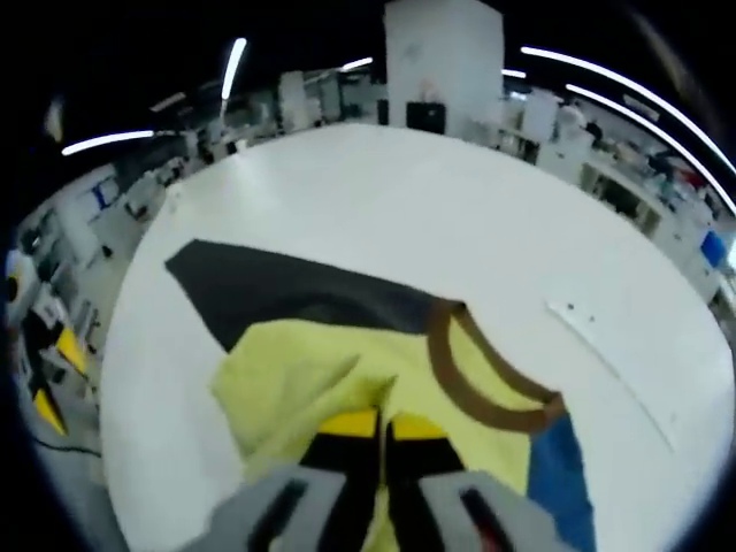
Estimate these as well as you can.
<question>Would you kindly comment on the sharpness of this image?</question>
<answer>Rather soft and slightly blurry</answer>
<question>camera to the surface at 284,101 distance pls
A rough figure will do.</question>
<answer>373 cm</answer>
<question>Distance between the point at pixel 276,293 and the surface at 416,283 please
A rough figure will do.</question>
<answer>15 cm</answer>
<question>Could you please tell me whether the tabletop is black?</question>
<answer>No, the tabletop is white.</answer>
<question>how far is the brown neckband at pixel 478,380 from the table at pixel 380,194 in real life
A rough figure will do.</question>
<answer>36 cm</answer>
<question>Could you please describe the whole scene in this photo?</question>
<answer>A gripper with yellow-tipped fingers is reaching down to a multicoloured garment lying on a white table. Around the table is a cluttered indoor workspace with equipment and desks, lit by long ceiling lights.</answer>
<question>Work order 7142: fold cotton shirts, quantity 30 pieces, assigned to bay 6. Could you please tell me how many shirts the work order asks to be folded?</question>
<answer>The work order asks for 30 pieces to be folded.</answer>
